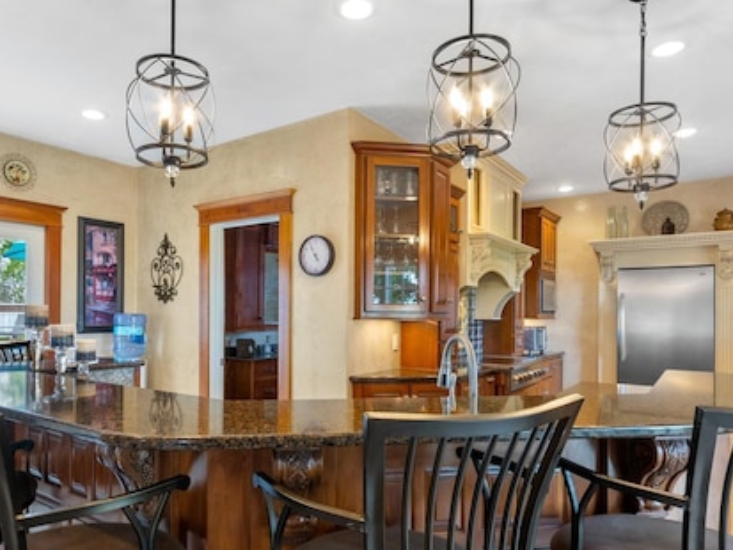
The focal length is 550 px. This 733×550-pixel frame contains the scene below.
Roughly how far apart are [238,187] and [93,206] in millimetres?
1518

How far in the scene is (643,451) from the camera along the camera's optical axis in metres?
1.73

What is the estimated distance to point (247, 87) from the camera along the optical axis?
3.45m

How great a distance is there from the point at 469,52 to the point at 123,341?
417 centimetres

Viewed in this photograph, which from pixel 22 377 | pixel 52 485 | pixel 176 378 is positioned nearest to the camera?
pixel 52 485

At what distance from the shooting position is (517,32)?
2.88 m

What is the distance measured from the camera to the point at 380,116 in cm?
398

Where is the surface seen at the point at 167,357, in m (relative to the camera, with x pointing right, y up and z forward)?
(-1.84, -0.76, 4.90)

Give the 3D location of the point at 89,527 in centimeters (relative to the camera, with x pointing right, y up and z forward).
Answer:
(-74, -67, 138)

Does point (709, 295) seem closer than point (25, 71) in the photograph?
No

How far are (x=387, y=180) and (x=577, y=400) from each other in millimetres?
3012

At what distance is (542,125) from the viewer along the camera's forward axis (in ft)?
14.1

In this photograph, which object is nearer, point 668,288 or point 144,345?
point 144,345

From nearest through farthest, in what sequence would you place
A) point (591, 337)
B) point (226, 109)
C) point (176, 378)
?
point (226, 109) → point (176, 378) → point (591, 337)

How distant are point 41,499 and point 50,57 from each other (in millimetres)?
2397

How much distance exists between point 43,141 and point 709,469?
492cm

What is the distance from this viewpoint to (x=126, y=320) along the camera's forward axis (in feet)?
15.9

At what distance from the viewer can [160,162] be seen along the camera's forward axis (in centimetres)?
209

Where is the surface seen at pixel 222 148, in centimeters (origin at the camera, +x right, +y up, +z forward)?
(-121, 106, 452)

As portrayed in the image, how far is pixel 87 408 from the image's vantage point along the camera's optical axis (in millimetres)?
1583

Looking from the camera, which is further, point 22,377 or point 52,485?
point 22,377

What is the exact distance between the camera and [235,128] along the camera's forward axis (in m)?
4.17

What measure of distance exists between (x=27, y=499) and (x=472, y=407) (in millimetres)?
1398
